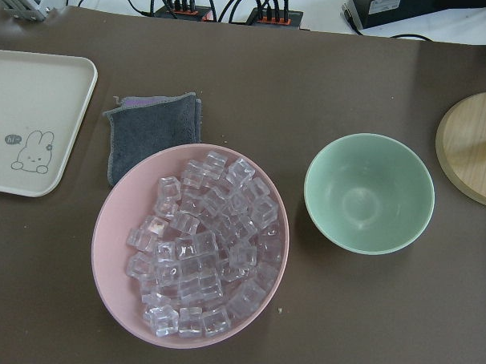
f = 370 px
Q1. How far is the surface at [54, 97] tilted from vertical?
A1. About 90°.

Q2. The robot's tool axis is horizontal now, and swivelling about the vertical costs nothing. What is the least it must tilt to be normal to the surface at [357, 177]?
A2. About 62°.

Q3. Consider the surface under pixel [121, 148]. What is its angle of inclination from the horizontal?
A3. About 4°.

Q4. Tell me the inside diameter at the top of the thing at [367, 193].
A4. About 12.4 centimetres.

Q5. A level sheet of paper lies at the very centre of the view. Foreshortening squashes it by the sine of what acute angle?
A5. About 70°.

